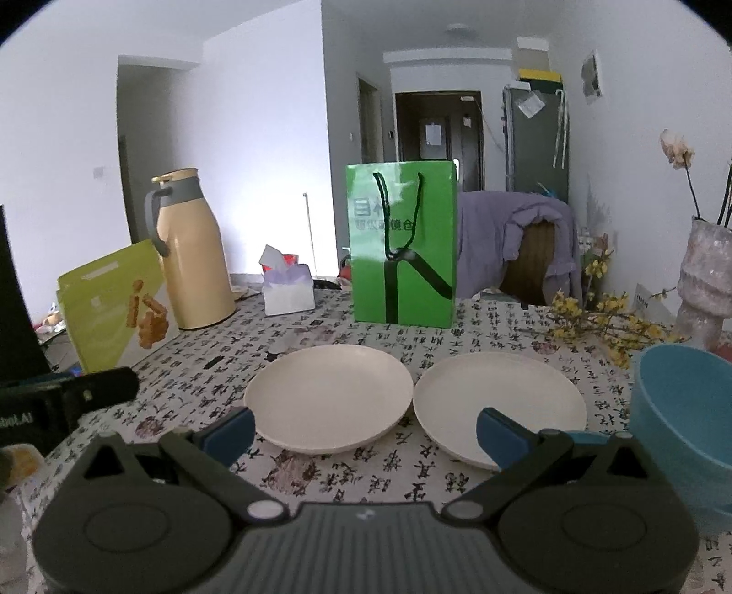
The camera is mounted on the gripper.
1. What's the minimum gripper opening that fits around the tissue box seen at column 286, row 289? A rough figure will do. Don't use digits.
one hundred one millimetres
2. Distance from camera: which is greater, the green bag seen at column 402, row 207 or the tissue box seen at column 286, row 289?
the tissue box
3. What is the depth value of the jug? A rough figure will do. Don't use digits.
five hundred fifty-six millimetres
